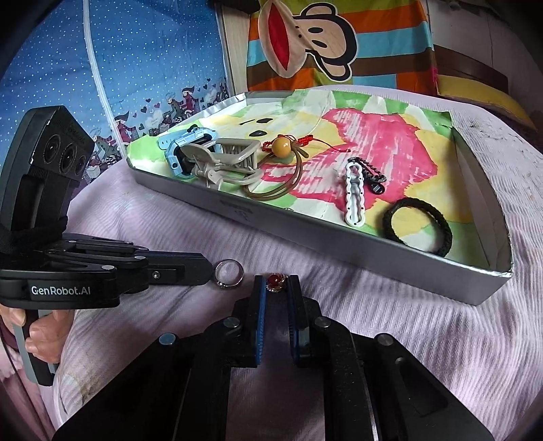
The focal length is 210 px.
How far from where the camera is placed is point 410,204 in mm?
127

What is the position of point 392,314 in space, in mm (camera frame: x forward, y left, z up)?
(85, -59, -43)

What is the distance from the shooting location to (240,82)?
1.13m

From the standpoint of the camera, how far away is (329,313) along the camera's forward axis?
3.75 inches

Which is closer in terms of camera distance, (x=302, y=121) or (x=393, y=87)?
(x=302, y=121)

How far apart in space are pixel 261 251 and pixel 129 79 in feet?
3.09

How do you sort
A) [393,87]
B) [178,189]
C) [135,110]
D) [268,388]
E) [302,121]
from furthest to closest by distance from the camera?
1. [393,87]
2. [135,110]
3. [302,121]
4. [178,189]
5. [268,388]

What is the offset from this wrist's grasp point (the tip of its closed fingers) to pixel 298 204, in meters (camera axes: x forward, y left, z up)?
(0.015, -0.017, 0.053)

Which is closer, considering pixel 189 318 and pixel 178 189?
pixel 189 318

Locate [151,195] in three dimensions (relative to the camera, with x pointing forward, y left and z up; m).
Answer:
(0.182, 0.121, 0.033)

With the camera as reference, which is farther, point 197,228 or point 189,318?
point 197,228

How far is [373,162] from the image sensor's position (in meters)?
0.17

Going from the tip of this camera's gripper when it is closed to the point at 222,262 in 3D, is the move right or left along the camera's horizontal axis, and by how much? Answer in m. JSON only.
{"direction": "left", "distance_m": 0.033}

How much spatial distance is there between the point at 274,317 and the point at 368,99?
0.29 metres

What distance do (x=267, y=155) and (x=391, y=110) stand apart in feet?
0.62

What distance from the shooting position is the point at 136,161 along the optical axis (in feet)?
0.65

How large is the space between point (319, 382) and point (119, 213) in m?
0.21

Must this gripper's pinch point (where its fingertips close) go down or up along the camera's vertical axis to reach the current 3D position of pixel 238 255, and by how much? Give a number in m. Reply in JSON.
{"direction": "up", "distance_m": 0.019}

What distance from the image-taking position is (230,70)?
1024 mm

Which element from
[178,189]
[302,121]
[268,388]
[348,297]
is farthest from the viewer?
[302,121]

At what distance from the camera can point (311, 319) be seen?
8.1 cm

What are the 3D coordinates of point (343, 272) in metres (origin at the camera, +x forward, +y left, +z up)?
(0.110, -0.040, -0.024)

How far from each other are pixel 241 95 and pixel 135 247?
32.0 cm

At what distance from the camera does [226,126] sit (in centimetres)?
27.5

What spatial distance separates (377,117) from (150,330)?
314 millimetres

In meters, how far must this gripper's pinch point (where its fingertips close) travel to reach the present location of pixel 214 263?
0.04

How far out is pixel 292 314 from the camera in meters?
0.08
